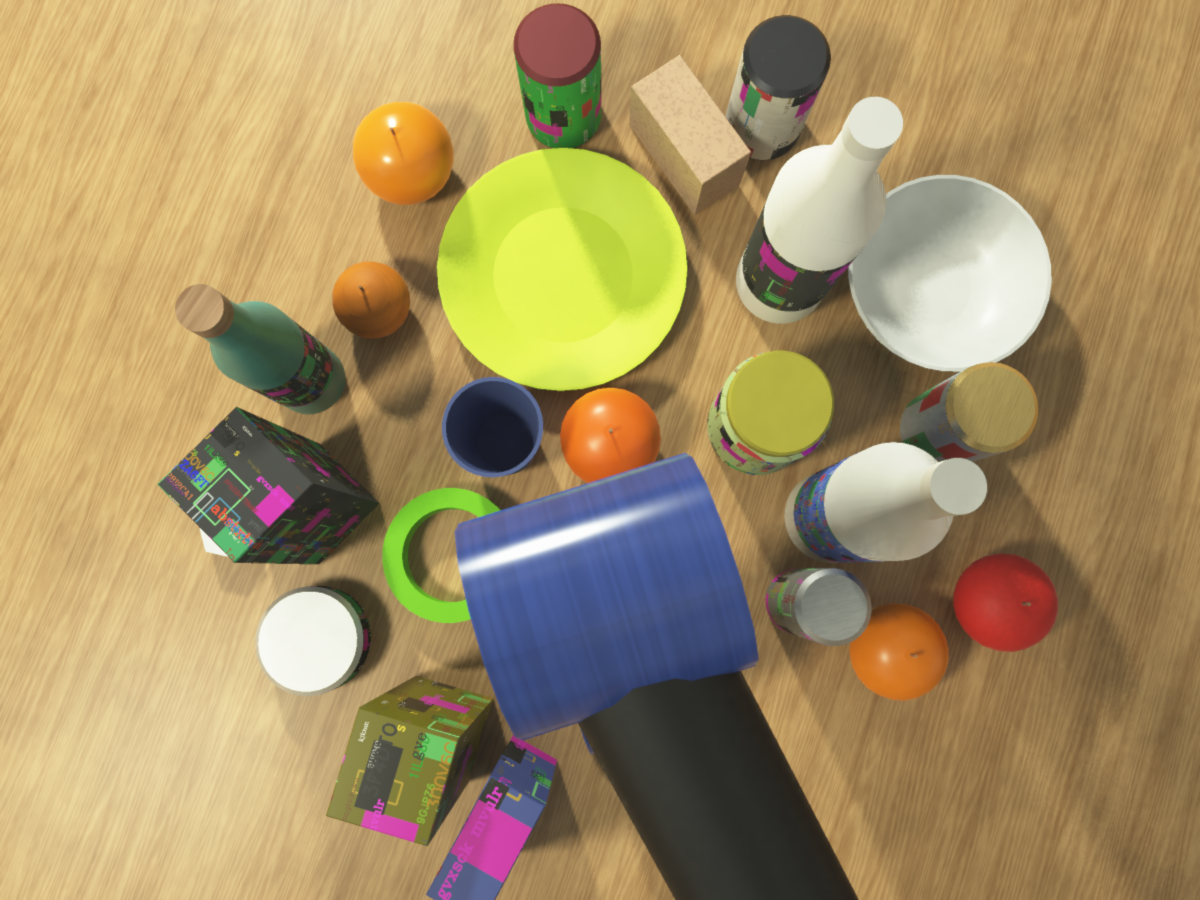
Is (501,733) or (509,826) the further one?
(501,733)

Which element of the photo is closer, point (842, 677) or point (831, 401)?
point (831, 401)

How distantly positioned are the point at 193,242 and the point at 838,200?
551 mm

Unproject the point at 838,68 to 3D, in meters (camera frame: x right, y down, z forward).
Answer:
(0.208, -0.333, 0.872)

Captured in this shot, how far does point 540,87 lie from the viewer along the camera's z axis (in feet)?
2.475

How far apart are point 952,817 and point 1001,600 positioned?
7.37 inches

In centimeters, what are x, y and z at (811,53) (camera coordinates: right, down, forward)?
(15.8, -29.6, 74.5)

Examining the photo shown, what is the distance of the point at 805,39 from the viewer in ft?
2.448

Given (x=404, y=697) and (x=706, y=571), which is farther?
(x=404, y=697)

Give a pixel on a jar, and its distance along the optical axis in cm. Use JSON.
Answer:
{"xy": [770, 412], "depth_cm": 71.4}

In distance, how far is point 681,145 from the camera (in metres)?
0.790

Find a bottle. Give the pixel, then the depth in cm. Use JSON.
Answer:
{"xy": [263, 349], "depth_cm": 67.6}

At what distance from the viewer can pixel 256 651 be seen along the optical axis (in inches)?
30.83

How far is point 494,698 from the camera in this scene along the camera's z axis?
809mm

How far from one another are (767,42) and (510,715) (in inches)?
23.22

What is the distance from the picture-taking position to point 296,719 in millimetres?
808

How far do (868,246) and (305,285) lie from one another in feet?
1.561

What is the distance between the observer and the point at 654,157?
857mm

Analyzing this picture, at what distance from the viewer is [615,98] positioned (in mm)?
870
